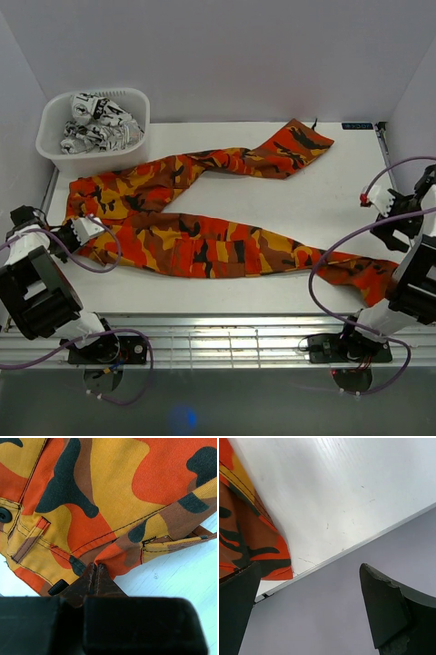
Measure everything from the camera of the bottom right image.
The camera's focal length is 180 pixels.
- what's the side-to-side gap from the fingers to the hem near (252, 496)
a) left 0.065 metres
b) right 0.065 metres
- a
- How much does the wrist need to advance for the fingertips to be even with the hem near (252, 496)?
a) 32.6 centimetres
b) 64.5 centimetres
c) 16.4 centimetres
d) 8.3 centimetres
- d
